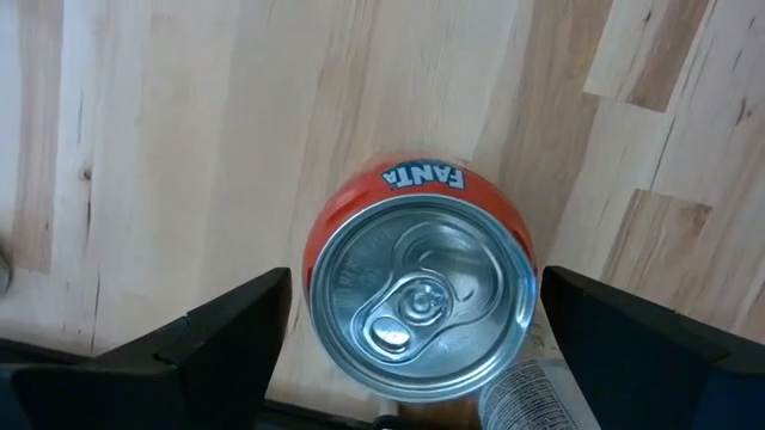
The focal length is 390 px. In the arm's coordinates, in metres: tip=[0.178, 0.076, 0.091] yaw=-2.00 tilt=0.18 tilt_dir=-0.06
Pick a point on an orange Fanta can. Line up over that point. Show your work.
Orange Fanta can: pixel (417, 298)
Spot straight below the gripper: (420, 285)
Error right in the image ≈ -0.002 m
Error up in the image ≈ 0.004 m
Image right, in the arm's axes = (cos(yaw), sin(yaw)) = (cos(-2.00), sin(-2.00)) = (-0.416, -0.909)
Image up, in the arm's axes = (-sin(yaw), cos(yaw)) = (0.909, -0.416)
Move = error right × image right + error up × image up = -0.002 × (-0.416, -0.909) + 0.004 × (0.909, -0.416) = (0.004, 0.000) m
Goal = tip + move = (0.178, 0.076) + (0.004, 0.000) = (0.182, 0.076) m
Length of the move = √(0.004² + 0.000²) = 0.004 m
Lined up before moving (within 0.02 m)? 0.004 < 0.02, so yes
